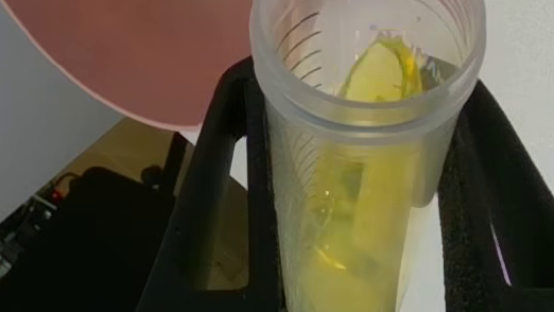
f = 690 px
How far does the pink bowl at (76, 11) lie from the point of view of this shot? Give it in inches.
11.1
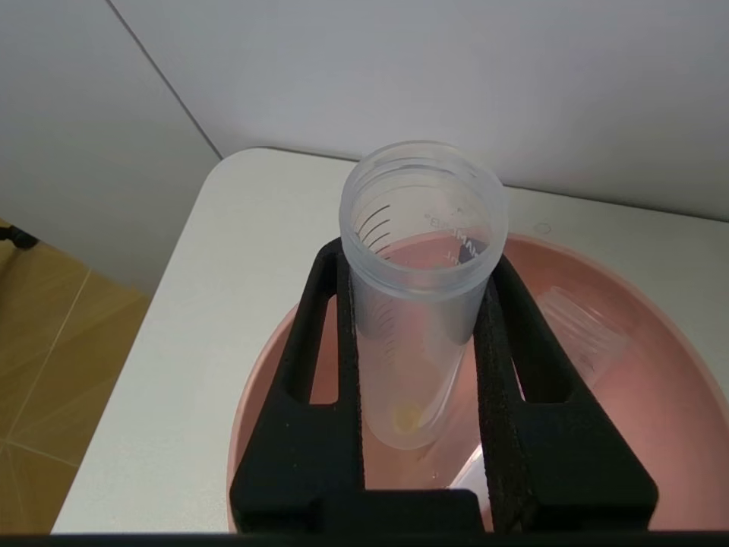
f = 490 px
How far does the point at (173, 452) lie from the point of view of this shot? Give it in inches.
9.4
